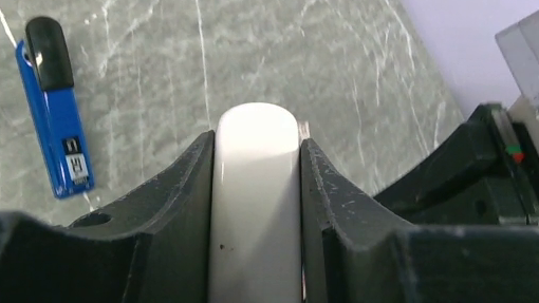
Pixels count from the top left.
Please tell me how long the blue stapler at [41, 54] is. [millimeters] 146 millimeters
